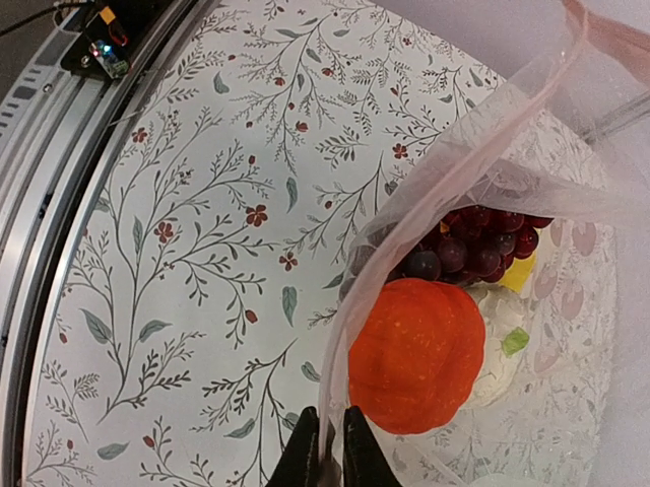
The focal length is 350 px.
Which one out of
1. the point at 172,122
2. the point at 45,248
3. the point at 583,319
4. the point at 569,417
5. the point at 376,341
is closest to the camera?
the point at 376,341

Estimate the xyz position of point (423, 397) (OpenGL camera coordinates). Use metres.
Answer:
(0.042, -0.068, -0.138)

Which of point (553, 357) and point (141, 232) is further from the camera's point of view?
point (553, 357)

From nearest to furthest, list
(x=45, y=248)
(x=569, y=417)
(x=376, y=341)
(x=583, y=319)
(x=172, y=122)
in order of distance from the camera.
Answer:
(x=376, y=341) < (x=45, y=248) < (x=172, y=122) < (x=569, y=417) < (x=583, y=319)

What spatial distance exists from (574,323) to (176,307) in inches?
18.88

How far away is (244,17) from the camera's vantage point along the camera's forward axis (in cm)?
32.8

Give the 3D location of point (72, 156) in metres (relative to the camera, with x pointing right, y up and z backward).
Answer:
(-0.221, 0.074, -0.239)

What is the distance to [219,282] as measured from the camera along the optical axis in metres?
0.260

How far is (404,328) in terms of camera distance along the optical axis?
143mm

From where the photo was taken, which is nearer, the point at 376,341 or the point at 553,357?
the point at 376,341

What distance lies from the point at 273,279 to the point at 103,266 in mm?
139

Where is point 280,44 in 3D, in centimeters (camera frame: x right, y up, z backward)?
(-5.0, 21.4, -33.2)

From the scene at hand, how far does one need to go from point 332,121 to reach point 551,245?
333 millimetres

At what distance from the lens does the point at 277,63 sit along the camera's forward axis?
0.325 metres

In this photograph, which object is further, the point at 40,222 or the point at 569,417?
the point at 569,417

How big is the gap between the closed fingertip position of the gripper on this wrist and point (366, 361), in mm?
53

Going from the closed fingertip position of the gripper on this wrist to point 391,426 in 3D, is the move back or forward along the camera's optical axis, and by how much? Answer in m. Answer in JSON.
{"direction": "forward", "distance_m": 0.051}

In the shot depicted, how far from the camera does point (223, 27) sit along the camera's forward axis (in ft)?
1.036

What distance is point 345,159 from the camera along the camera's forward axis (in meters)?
0.321

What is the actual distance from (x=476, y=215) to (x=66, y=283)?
0.989 feet

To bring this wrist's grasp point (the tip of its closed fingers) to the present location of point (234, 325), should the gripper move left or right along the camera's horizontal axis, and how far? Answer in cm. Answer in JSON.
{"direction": "left", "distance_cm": 7.3}

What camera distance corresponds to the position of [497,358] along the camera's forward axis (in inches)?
7.29

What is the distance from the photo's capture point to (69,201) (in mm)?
233

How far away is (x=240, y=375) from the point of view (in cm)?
24.7

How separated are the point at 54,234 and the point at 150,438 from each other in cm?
18.0

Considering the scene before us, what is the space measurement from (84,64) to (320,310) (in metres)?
0.323

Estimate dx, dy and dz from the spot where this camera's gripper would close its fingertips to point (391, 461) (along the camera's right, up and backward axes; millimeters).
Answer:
(57, -146, -172)
